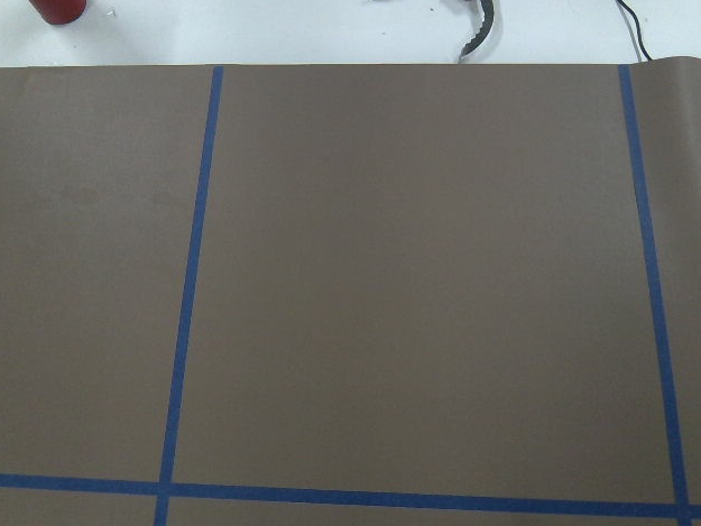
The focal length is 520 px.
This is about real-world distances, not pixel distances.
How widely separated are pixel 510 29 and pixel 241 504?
605 millimetres

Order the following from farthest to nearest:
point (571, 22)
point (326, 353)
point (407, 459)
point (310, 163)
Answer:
point (571, 22), point (310, 163), point (326, 353), point (407, 459)

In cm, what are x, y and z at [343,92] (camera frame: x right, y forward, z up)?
(-0.7, 51.4, 16.8)

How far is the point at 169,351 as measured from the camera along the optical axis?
0.45 meters

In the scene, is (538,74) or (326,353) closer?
(326,353)

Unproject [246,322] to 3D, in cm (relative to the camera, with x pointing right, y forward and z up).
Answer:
(-9.0, 45.1, -5.2)

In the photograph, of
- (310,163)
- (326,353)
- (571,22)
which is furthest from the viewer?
(571,22)

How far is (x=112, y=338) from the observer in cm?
45.3

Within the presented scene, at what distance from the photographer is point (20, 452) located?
42.8 centimetres

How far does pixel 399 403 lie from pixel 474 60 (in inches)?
16.95

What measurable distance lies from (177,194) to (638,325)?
0.42 m

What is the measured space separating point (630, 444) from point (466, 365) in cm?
13.9

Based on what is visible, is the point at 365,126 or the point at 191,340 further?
the point at 365,126

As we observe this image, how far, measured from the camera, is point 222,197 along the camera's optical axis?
0.49 metres

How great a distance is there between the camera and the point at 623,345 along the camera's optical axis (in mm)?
429

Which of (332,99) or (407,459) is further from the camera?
(332,99)

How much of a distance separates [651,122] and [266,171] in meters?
0.36

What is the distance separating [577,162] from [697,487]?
0.28 m

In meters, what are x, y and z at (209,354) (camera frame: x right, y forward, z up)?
(-0.121, 0.444, -0.079)

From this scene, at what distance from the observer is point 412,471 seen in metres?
0.41

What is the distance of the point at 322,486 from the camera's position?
40.9 cm

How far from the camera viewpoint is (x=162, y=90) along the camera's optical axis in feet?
1.73

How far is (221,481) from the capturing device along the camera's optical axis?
414mm
